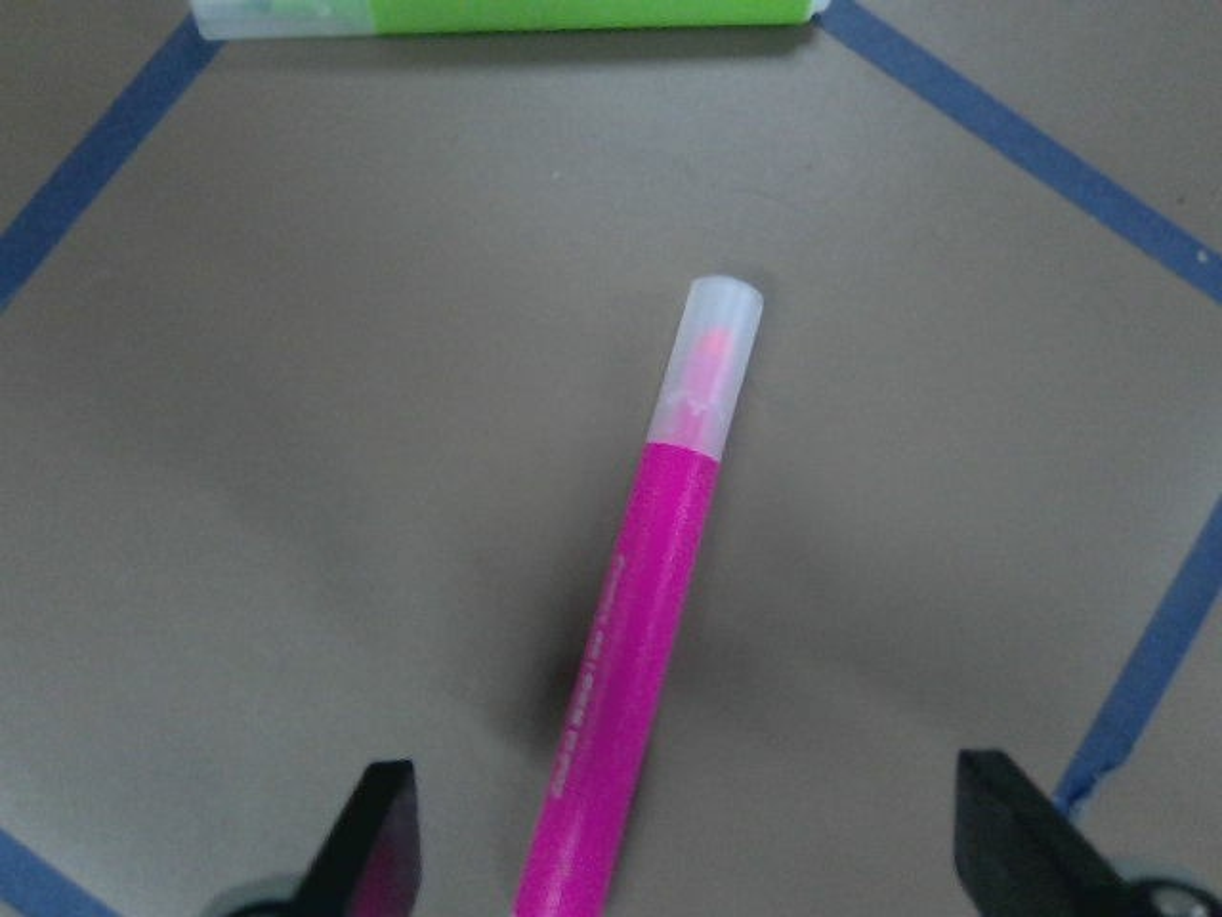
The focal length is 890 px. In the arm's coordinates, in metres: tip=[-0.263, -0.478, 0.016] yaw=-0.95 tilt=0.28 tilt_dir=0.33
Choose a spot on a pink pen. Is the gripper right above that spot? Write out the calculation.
Pink pen: at (566, 877)
Going straight down, the gripper lands at: (668, 762)
Offset right in the picture ≈ -0.020 m
Offset up in the picture ≈ -0.018 m
Picture right, in the arm's axes = (cos(yaw), sin(yaw)) = (cos(-0.95), sin(-0.95)) = (0.582, -0.813)
Picture up, in the arm's axes = (-sin(yaw), cos(yaw)) = (0.813, 0.582)
Move = offset right × picture right + offset up × picture up = -0.020 × (0.582, -0.813) + (-0.018) × (0.813, 0.582) = (-0.026, 0.006) m
Goal = tip + move = (-0.263, -0.478) + (-0.026, 0.006) = (-0.289, -0.472) m
Length of the move = √((-0.026)² + 0.006²) = 0.027 m
Lined up (within 0.02 m)? 0.027 ≥ 0.02, so no
